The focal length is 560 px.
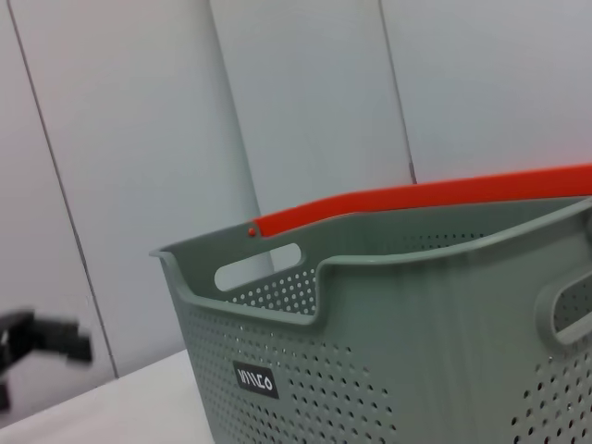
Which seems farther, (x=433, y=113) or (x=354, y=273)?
(x=433, y=113)

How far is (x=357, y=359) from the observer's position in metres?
0.298

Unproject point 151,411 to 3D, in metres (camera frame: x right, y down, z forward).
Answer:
(-0.174, 0.217, 0.656)

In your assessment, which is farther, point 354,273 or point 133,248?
point 133,248

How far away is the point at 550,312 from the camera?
271 millimetres

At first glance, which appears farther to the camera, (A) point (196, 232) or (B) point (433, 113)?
(A) point (196, 232)

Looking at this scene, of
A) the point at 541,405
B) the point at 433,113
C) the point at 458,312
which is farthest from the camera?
the point at 433,113

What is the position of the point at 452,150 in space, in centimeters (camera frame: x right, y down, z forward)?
(14.0, -6.8, 51.9)

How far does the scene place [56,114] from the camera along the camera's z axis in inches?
30.80

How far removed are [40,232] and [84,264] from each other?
74 mm

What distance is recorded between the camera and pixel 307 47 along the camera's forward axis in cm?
66.2

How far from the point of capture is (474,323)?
0.259 meters

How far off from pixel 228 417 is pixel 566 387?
26.5 cm

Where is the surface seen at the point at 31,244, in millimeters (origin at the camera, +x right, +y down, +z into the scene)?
(-367, 28, 770)

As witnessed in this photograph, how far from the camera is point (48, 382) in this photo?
2.566ft

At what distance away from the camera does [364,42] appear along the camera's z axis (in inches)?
22.68

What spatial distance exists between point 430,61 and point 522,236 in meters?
0.292

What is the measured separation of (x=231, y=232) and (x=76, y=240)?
33.4cm

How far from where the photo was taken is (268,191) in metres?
0.853

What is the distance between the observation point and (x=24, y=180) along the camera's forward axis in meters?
0.764

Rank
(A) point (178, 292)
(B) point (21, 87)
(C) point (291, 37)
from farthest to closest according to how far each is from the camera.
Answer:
(B) point (21, 87), (C) point (291, 37), (A) point (178, 292)

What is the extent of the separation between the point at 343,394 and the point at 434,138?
0.978 feet

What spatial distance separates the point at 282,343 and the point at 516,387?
13.9 centimetres
